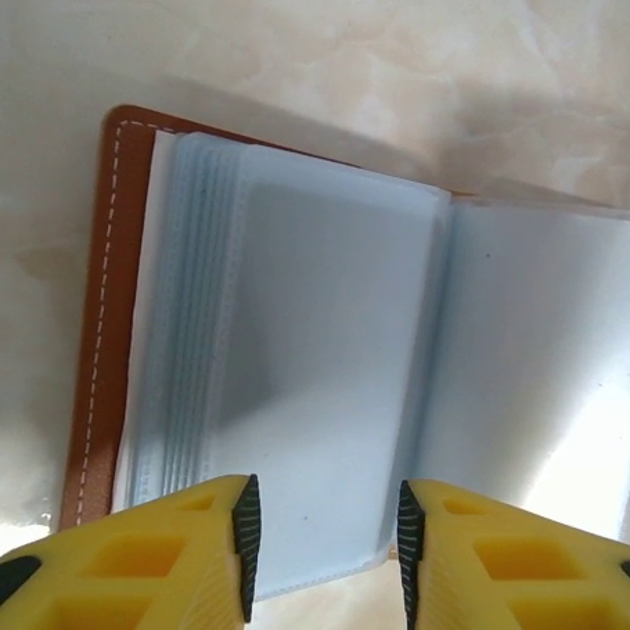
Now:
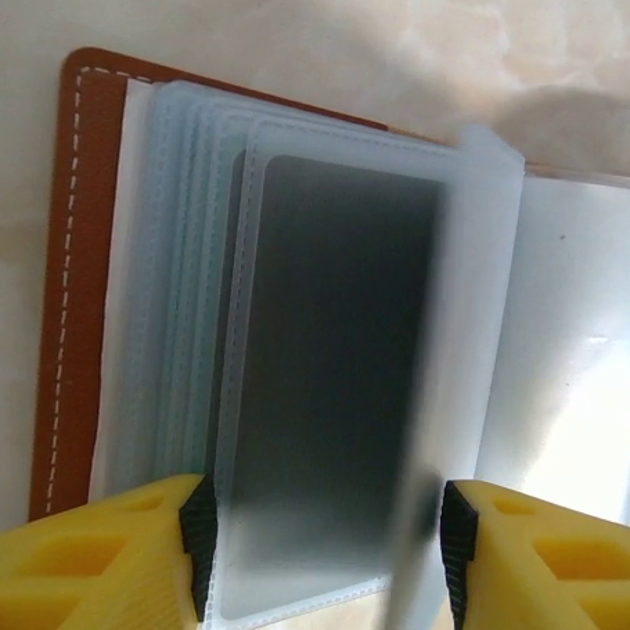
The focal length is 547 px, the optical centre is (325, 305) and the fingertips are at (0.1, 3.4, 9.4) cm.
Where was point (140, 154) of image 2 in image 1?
[164, 191]
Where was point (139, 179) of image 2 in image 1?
[162, 211]
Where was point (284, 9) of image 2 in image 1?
[268, 79]
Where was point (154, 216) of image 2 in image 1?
[174, 242]
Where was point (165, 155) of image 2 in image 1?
[183, 192]
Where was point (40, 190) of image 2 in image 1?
[74, 221]
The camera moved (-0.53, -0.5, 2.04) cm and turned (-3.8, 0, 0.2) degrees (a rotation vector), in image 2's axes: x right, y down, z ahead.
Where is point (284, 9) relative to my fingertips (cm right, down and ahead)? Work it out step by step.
Same point in image 1: (268, 79)
Lens distortion: small
Without the rotation = (268, 79) rotated by (3.8, 0, -0.2) degrees = (265, 35)
Shift in y = 35 - 9 = 26 px
Pixels from centre = 35 - 305 = -270 px
Depth = (focal length × move down - pixels from centre × move ahead) / shift = (547 × (-0.5) - (-270) × 2.04) / 26 = (-273.5 - (-550.8)) / 26 = 277.3 / 26 = 10.7 cm
Right of the camera = (x - centre x) × depth / focal length = (284 - 325) × 10.7 / 547 = -0.8 cm
Down from the camera = (y - centre y) × depth / focal length = (9 - 305) × 10.7 / 547 = -5.8 cm
From the fingertips = (right, down, depth) - fingertips = (-0.8, -5.8, 10.7) - (0.1, 3.4, 9.4) = (-0.9, -9.2, 1.3) cm
Would closing now pinch that exact spot? no
